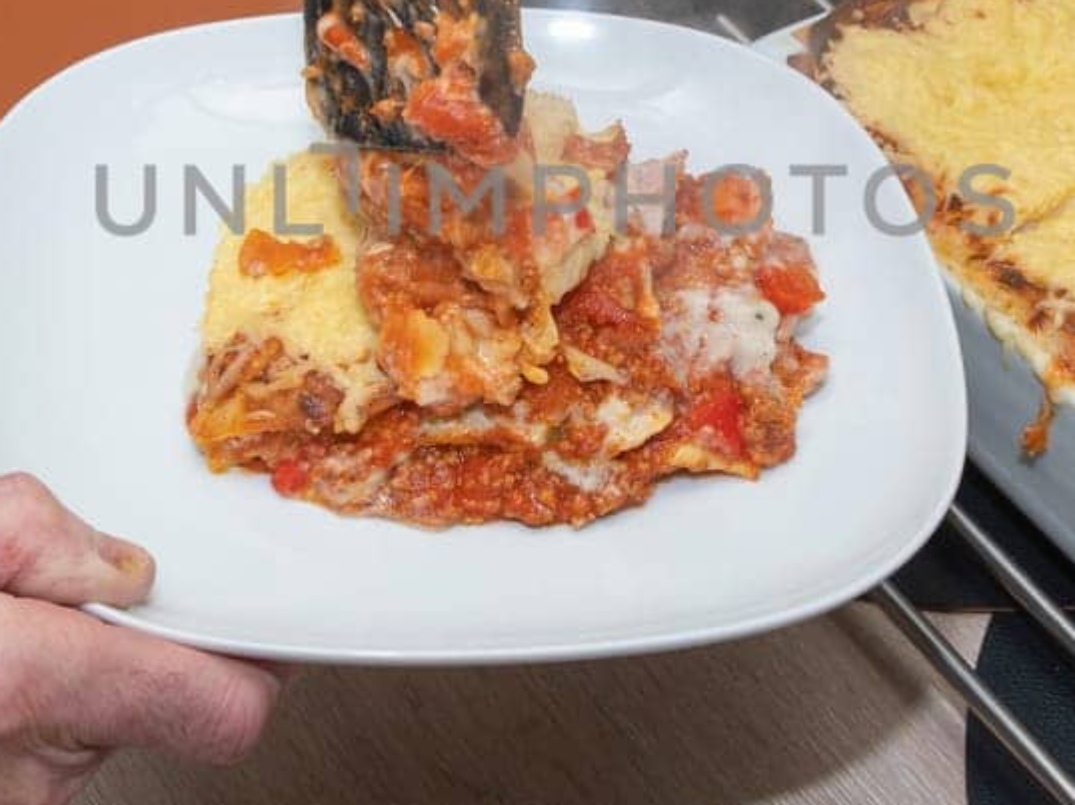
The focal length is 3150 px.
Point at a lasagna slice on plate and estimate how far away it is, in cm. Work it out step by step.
Pixel: (504, 330)
Edges: (196, 356), (818, 298)
Apparent size = √((818 − 196)² + (356 − 298)²) = 625 px
Physical size ≈ 16.6 cm
Distance from the camera = focal length × physical size / apparent size = 3150 × 16.6 / 625 = 83.7 cm
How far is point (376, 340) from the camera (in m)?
0.842
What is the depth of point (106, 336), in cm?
86.4
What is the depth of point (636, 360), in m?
0.844
